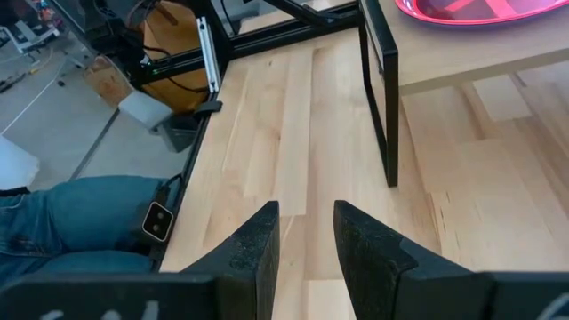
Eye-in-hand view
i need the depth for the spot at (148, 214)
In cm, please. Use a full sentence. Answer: From the lens, the spot at (148, 214) is about 37.4 cm away.
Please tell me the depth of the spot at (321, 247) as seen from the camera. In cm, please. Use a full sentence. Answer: From the lens, the spot at (321, 247) is about 32.2 cm away.
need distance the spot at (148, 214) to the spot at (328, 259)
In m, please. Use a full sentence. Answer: The direct distance between the spot at (148, 214) and the spot at (328, 259) works out to 0.235 m.
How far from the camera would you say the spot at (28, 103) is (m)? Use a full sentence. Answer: The z-distance from the camera to the spot at (28, 103) is 3.395 m.
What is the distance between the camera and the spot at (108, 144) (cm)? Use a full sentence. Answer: Relative to the camera, the spot at (108, 144) sits at a depth of 229.0 cm.
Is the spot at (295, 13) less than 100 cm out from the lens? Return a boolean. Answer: True
